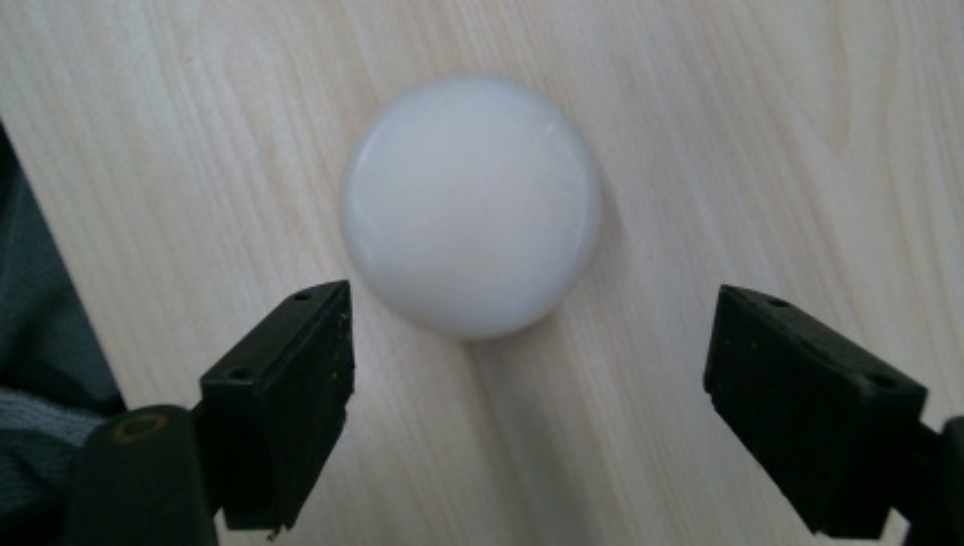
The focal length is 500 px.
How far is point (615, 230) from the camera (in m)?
0.154
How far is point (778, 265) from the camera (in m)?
0.157
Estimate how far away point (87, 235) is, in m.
0.147
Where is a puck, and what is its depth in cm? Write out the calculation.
Pixel: (474, 205)
Edge pixels: (405, 314), (539, 95)
Size in pixels = √((539 - 405)² + (314 - 95)²) = 257 px
True size ≈ 6.2 cm
Distance = focal length · true size / size in pixels = 500 · 6.2 / 257 = 12.1 cm
